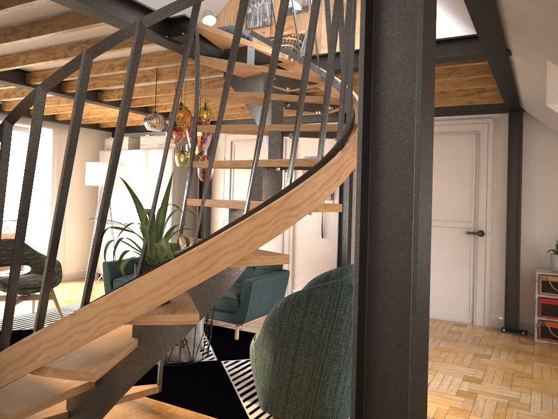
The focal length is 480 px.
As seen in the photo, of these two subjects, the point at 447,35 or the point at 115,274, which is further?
the point at 115,274

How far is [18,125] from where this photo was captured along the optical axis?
678 centimetres

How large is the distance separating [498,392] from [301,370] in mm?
1676

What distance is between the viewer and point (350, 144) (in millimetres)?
2459

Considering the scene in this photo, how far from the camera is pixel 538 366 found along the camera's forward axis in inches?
160

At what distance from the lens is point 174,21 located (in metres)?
3.15

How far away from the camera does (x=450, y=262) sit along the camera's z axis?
554 centimetres

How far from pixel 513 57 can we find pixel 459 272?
2.91 m

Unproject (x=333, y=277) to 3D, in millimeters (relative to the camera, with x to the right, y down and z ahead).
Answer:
(390, 639, 3471)

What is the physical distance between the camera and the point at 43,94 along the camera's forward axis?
203 centimetres

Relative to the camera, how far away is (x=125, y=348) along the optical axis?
2201mm

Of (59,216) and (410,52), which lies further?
(59,216)

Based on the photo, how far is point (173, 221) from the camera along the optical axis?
6.86 m

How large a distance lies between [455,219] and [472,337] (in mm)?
1338

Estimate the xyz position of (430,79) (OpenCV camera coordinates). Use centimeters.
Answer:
(33, -24, 107)

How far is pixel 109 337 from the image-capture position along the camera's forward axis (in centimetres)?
236

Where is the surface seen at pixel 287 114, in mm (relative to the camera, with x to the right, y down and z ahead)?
(112, -926, 6037)

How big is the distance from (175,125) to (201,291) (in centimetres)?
205

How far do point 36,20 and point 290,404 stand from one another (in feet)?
9.61

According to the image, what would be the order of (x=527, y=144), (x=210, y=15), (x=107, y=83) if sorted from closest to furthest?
1. (x=107, y=83)
2. (x=527, y=144)
3. (x=210, y=15)

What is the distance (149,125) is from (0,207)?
2211mm

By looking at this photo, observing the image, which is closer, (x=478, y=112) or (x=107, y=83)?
(x=107, y=83)

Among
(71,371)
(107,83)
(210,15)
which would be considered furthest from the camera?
(210,15)
